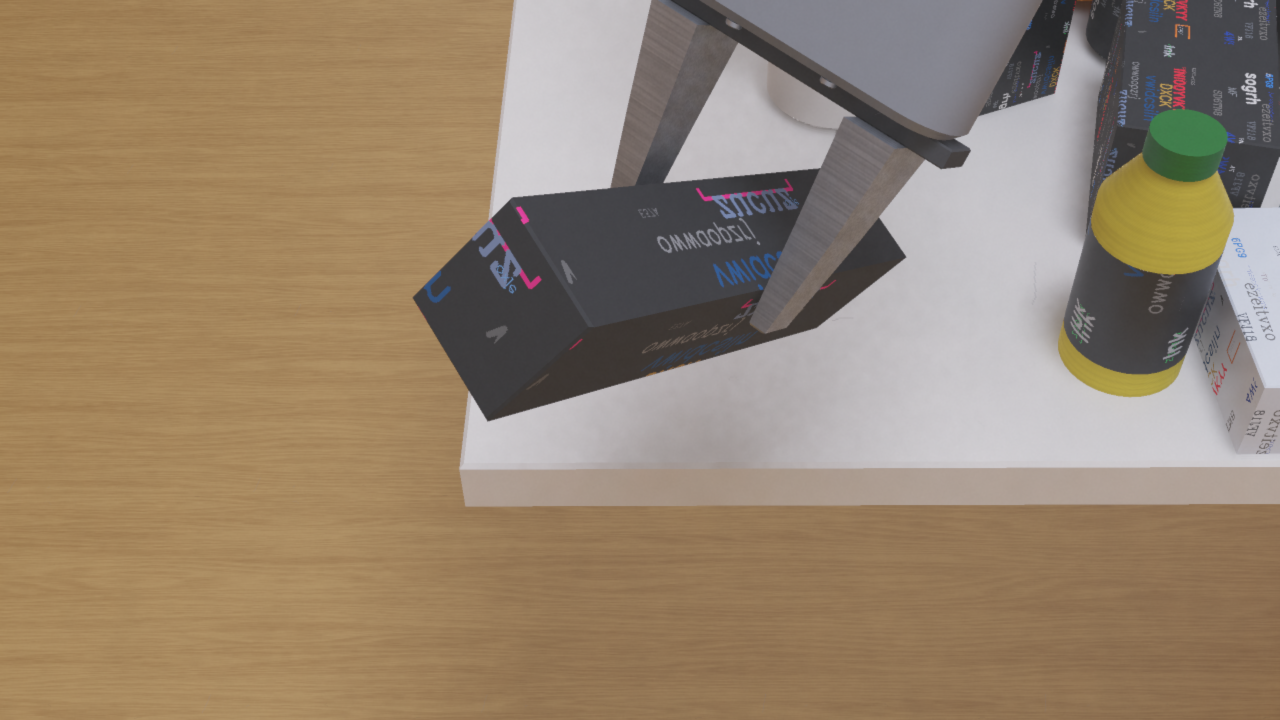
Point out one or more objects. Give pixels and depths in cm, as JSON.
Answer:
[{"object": "bottle", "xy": [1149, 259], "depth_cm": 61.3}]

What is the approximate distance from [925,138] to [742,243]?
0.07 meters

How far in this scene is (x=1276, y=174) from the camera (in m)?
0.77

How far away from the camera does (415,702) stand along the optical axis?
1.60 meters

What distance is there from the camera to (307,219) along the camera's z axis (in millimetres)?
2128

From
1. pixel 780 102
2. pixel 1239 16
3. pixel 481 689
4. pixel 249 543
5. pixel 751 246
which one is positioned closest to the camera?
pixel 751 246

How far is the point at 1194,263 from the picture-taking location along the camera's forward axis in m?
0.61

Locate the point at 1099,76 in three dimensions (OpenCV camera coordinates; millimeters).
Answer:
(254, -157, 833)

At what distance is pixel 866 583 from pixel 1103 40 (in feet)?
3.15

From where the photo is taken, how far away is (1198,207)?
23.69 inches

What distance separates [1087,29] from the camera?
846 mm

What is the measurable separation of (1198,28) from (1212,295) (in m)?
0.15

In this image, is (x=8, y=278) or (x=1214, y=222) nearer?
(x=1214, y=222)

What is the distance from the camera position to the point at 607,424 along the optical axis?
2.181 feet

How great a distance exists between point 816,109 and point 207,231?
149.6 centimetres

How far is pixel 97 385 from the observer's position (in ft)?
6.29

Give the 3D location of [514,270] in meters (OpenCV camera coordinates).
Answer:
(-0.031, -0.022, 0.375)

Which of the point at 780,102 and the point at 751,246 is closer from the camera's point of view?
the point at 751,246
